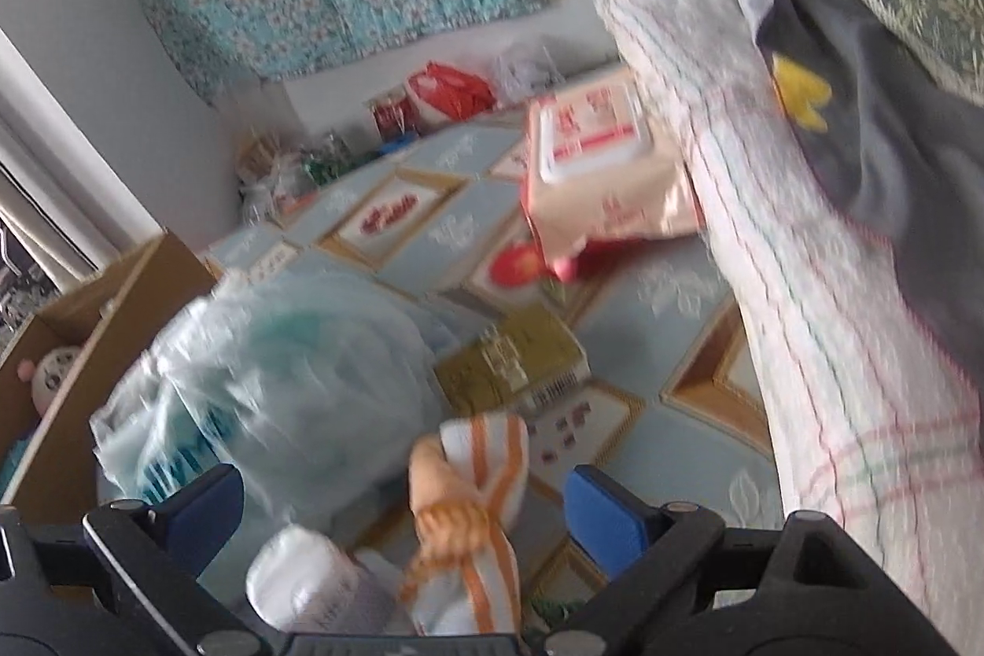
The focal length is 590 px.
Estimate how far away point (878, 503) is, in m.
0.139
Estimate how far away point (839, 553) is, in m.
0.066
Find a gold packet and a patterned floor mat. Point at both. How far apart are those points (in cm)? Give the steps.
Gold packet: at (513, 360), depth ≈ 31.7 cm
Patterned floor mat: at (662, 297), depth ≈ 32.2 cm
Difference in the image plane ≈ 9.9 cm
Depth difference = 32.2 - 31.7 = 0.5 cm
Distance = √(difference in the image plane² + depth difference²) = √(9.9² + 0.5²) = 9.9 cm
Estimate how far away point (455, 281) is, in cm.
44.5
